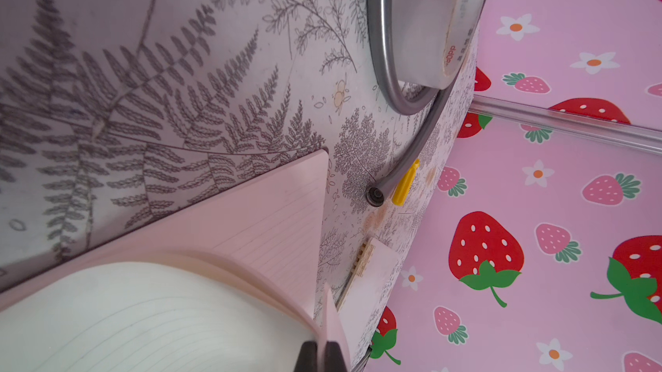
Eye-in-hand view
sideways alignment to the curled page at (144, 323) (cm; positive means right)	-7.8
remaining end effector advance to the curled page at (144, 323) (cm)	1.6
